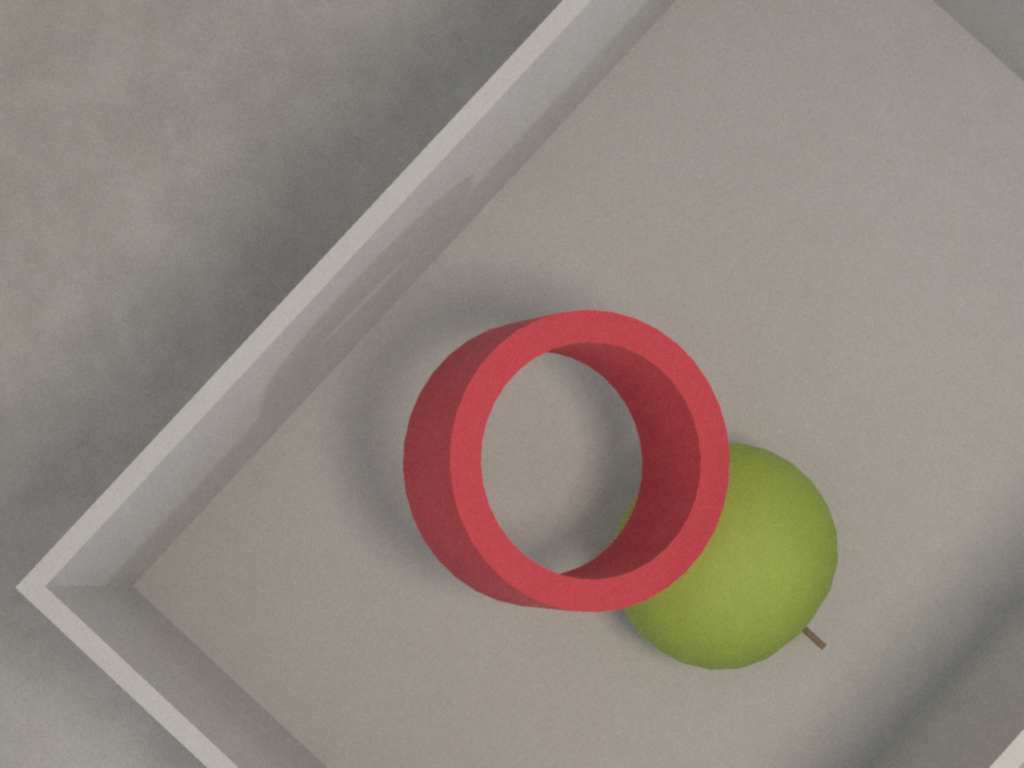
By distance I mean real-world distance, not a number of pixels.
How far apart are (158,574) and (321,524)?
2.50 inches

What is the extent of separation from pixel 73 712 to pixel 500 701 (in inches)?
6.27

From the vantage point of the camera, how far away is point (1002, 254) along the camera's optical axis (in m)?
0.91

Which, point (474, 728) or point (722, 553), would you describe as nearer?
point (722, 553)

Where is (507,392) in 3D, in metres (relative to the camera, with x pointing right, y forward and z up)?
(-0.002, 0.903, -0.003)

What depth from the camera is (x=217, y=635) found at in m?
0.90

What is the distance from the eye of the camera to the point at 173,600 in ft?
2.94

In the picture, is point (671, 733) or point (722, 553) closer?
point (722, 553)

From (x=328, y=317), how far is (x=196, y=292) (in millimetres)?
130

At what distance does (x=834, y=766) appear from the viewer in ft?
2.92

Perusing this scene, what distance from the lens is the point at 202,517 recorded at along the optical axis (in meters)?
0.90

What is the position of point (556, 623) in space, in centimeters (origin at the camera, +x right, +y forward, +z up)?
(1.7, 89.5, -8.9)

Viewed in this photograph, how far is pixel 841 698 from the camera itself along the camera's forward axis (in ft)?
2.93

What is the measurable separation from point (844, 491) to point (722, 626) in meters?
0.10

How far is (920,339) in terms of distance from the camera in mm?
904

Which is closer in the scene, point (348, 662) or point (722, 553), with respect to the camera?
point (722, 553)

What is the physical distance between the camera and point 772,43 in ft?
3.00

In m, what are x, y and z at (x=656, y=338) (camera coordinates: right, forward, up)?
(0.047, 0.780, 0.015)

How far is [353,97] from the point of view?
3.002ft

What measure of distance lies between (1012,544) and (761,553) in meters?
0.13

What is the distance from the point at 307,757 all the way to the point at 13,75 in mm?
282
